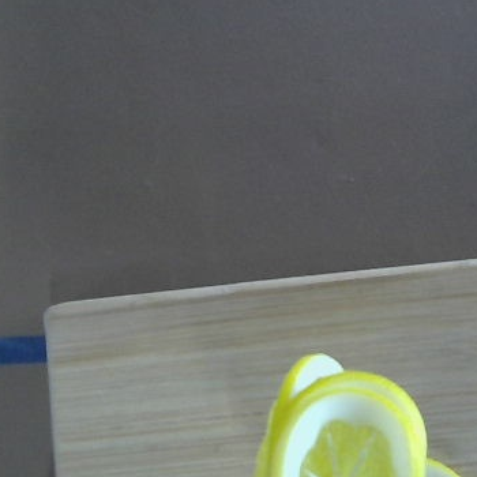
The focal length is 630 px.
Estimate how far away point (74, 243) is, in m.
0.24
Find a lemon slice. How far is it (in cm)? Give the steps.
Location: (348, 458)
Opposite edges: (274, 446), (424, 446)
Span in the image = 424 - 274 = 150 px
Actual span: about 3.3 cm
Depth = focal length * actual span / span in the image = 630 * 3.3 / 150 = 13.9 cm
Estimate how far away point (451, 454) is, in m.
0.21
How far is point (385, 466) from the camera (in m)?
0.14
